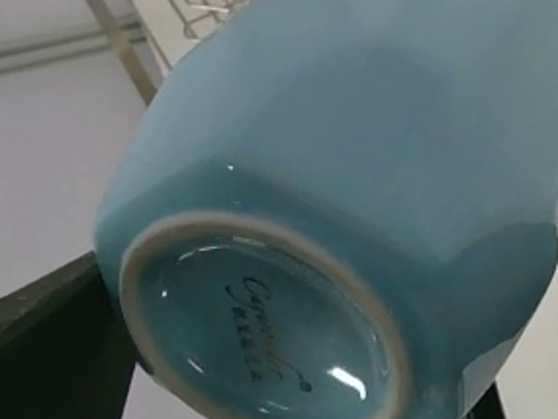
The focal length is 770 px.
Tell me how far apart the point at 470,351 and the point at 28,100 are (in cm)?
94.0

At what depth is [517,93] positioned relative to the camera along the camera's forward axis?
0.12 metres

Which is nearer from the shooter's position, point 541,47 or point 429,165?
point 429,165

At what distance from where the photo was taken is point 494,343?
114 mm

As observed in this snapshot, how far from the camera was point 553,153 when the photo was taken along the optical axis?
0.408ft

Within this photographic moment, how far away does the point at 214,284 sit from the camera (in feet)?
0.38

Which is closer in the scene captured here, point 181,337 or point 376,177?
point 376,177

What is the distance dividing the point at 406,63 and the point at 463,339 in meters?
0.04

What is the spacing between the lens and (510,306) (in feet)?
0.37

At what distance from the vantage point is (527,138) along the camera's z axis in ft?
0.39

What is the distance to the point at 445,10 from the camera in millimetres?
124

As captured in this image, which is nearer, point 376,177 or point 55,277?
point 376,177

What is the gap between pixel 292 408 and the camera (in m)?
0.12

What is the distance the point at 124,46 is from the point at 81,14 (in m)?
0.36

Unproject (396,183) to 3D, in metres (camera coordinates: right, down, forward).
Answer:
(0.016, -0.004, 0.104)

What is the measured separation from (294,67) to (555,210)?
0.05 meters

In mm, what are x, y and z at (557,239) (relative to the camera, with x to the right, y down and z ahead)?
(45, 5, 120)

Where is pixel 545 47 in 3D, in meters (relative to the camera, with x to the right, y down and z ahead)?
(0.049, -0.030, 0.134)

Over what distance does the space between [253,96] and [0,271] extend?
85.2cm

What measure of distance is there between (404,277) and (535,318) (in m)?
0.35

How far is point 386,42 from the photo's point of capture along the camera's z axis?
4.54 inches
